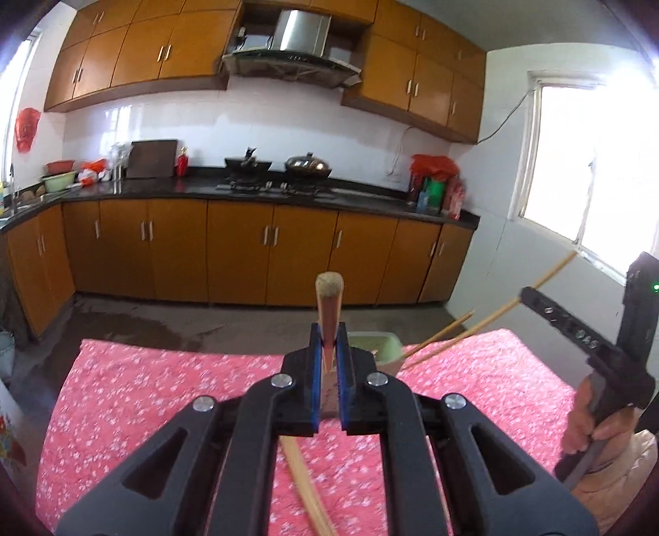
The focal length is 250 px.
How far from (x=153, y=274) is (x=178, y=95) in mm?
1339

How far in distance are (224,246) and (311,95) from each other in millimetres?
1300

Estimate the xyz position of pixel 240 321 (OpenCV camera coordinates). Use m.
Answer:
(-0.553, 0.327, 1.503)

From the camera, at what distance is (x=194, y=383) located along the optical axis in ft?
1.218

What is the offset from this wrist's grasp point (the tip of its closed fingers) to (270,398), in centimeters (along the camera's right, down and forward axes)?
(-1.7, 0.4, -6.3)

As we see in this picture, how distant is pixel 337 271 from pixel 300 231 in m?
0.374

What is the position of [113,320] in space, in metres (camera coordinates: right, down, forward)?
(-1.382, 0.332, 1.159)

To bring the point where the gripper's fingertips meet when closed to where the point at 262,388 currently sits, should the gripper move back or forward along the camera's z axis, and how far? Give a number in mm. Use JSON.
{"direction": "back", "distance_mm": 59}

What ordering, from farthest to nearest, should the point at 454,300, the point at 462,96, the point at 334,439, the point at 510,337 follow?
the point at 454,300, the point at 462,96, the point at 510,337, the point at 334,439

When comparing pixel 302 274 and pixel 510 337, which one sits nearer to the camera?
pixel 510 337

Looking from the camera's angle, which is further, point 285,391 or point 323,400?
point 323,400

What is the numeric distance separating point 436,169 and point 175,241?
199.3 centimetres

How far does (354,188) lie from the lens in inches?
79.07

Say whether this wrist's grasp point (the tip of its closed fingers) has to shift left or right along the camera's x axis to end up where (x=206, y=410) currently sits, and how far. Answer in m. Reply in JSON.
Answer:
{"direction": "left", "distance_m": 0.036}

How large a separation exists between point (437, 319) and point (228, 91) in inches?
95.53

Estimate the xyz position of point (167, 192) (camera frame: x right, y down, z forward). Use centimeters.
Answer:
(-89.5, -42.5, 115.6)

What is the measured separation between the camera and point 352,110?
5.653 ft

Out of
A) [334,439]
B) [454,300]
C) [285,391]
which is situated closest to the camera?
[285,391]

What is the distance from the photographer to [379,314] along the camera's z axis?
1.864 metres

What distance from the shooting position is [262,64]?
117.4 centimetres

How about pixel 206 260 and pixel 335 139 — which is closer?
pixel 206 260

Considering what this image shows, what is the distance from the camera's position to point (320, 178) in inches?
62.71

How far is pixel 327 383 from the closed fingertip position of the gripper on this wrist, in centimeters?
22.6

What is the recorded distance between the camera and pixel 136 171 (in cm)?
139.8

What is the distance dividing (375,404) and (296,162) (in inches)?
63.15

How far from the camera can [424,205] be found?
1.910 metres

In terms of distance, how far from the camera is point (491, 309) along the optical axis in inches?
63.64
